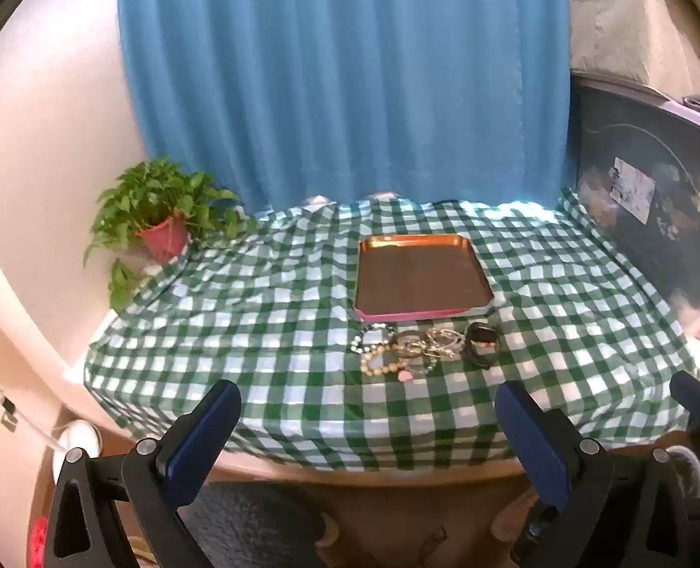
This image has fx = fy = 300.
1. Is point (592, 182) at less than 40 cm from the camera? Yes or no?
no
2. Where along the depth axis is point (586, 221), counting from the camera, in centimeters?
Looks like 62.3 cm.
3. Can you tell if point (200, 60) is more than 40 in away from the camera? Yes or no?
no
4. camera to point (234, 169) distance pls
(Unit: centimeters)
That's 76.4 cm.
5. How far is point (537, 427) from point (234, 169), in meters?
Somewhere around 0.871 m.
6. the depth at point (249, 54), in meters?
The camera is 0.554 m from point (249, 54).
